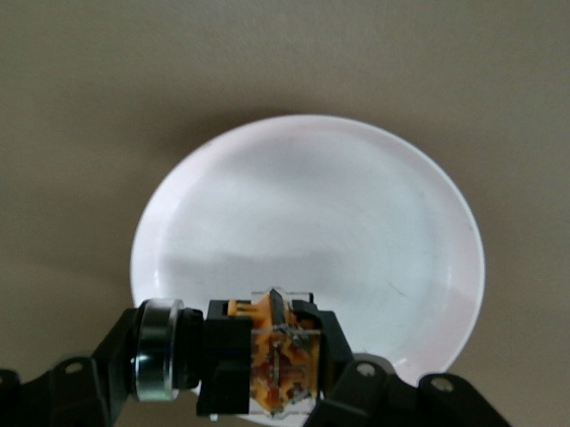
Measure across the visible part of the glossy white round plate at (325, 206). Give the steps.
True size ≈ 17.2 cm
Opposite edges: (160, 187), (483, 281)
Apparent size = √((483 − 160)² + (281 − 187)²) = 336 px
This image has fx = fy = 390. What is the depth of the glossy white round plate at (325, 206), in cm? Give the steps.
Distance from the camera = focal length × true size ÷ apparent size = 390 × 17.2 ÷ 336 = 20.0 cm
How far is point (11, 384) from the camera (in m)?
0.10
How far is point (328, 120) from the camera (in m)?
0.18
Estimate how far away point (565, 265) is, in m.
0.22
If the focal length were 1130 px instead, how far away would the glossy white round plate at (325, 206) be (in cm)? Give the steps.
Distance from the camera = focal length × true size ÷ apparent size = 1130 × 17.2 ÷ 336 = 57.8 cm
